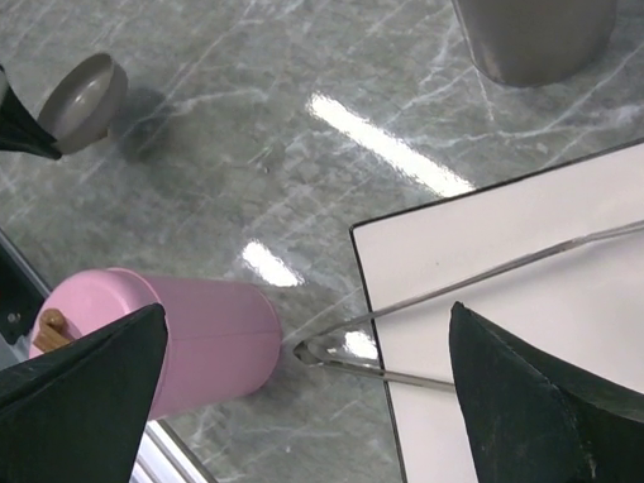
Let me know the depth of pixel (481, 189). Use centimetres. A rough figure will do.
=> Its depth is about 36 cm.
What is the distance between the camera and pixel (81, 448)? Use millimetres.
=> Depth: 98 mm.
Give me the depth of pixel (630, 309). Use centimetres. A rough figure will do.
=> The depth is 31 cm.
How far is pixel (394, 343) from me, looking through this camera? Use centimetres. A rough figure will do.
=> I'd estimate 37 cm.
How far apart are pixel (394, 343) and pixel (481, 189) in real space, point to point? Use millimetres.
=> About 131 mm apart.
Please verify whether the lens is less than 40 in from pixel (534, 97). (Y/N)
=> Y
